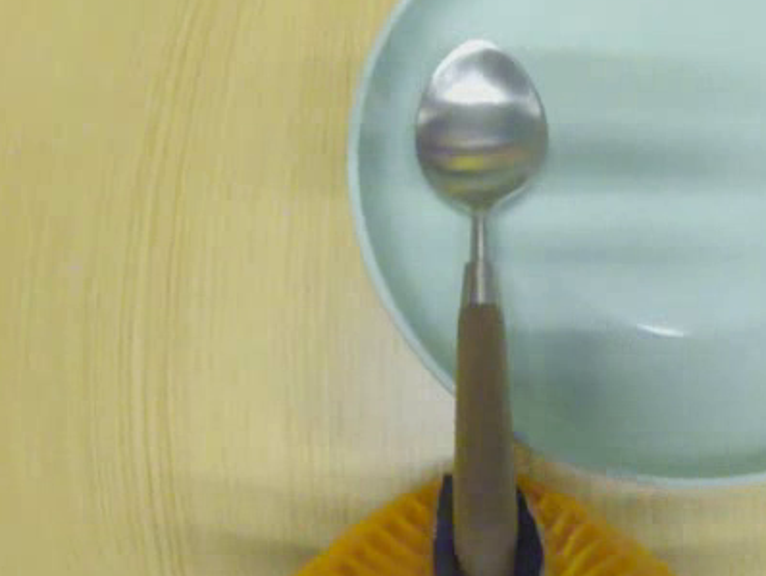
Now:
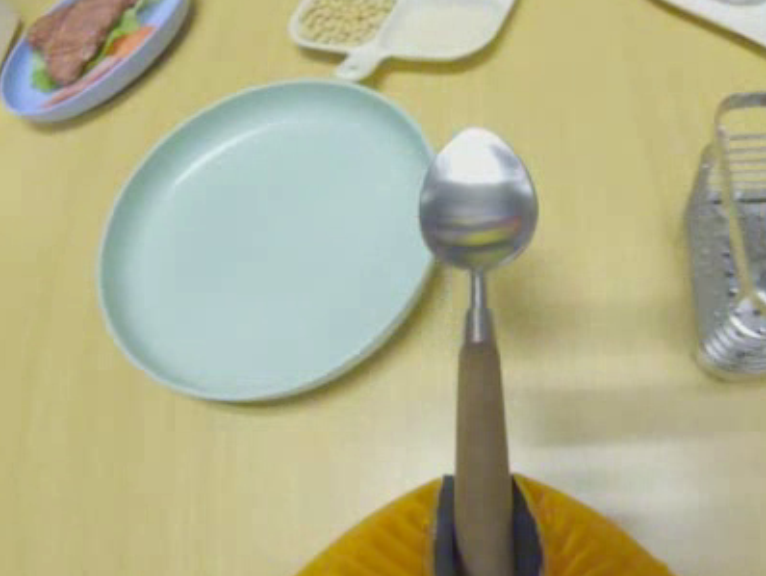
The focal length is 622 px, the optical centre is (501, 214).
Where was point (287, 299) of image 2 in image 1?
[763, 271]
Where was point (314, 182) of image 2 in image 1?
[748, 62]
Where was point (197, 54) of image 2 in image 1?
out of view
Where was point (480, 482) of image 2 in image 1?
on the gripper
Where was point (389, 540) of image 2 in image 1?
on the gripper
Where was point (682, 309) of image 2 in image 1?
out of view
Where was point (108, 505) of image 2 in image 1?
out of view
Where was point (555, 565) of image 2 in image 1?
on the gripper
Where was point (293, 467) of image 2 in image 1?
out of view
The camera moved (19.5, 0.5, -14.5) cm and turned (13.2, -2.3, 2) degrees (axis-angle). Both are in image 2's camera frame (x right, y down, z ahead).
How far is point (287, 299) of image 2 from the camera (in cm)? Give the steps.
In image 1: (763, 271)
Lens distortion: too large to triangulate
Depth by eye ≈ 30.4 cm
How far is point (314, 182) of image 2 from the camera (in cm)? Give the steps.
In image 1: (748, 62)
Lens distortion: too large to triangulate
Depth by eye ≈ 34.1 cm
